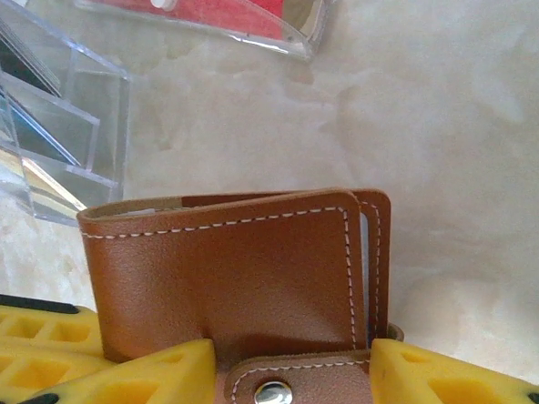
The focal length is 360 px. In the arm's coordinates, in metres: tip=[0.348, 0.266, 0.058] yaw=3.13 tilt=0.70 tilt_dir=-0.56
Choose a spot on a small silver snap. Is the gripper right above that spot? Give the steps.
Small silver snap: pixel (273, 395)
Going straight down, the gripper lands at: (293, 357)
Error right in the image ≈ -0.002 m
Error up in the image ≈ -0.008 m
Image right, in the arm's axes = (cos(yaw), sin(yaw)) = (cos(3.13), sin(3.13)) = (-1.000, 0.012)
Image up, in the arm's axes = (-sin(yaw), cos(yaw)) = (-0.012, -1.000)
Move = error right × image right + error up × image up = -0.002 × (-1.000, 0.012) + (-0.008) × (-0.012, -1.000) = (0.002, 0.008) m
Goal = tip + move = (0.348, 0.266) + (0.002, 0.008) = (0.350, 0.274) m
Distance to move = √(0.002² + 0.008²) = 0.008 m
Lined up (within 0.02 m)? 0.008 < 0.02, so yes
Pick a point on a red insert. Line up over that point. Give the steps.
Red insert: pixel (228, 23)
Going straight down, the gripper lands at: (293, 357)
Error right in the image ≈ -0.055 m
Error up in the image ≈ 0.109 m
Image right, in the arm's axes = (cos(yaw), sin(yaw)) = (cos(3.13), sin(3.13)) = (-1.000, 0.012)
Image up, in the arm's axes = (-sin(yaw), cos(yaw)) = (-0.012, -1.000)
Move = error right × image right + error up × image up = -0.055 × (-1.000, 0.012) + 0.109 × (-0.012, -1.000) = (0.054, -0.110) m
Goal = tip + move = (0.348, 0.266) + (0.054, -0.110) = (0.402, 0.156) m
Distance to move = √(0.054² + (-0.110)²) = 0.123 m
Lined up before the move (within 0.02 m)? 0.123 ≥ 0.02, so no
